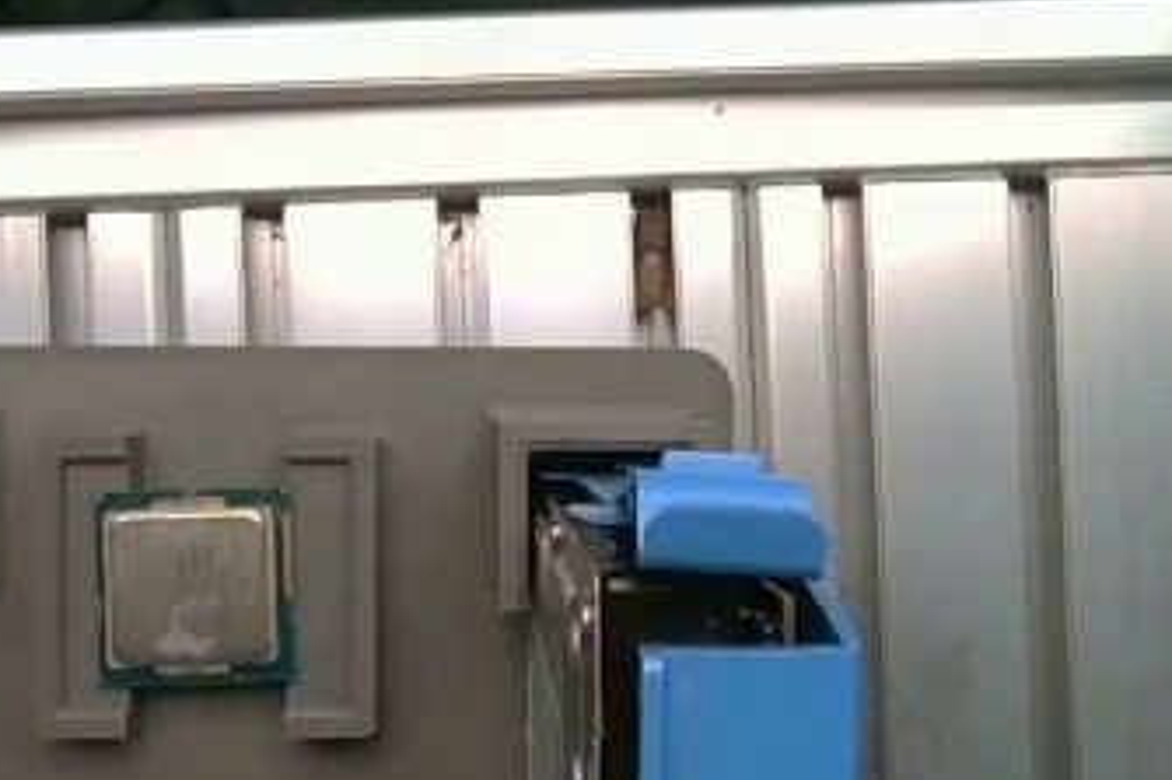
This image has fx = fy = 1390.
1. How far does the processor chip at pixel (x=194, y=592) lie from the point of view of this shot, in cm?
26.1 cm
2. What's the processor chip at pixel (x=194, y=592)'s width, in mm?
35 mm
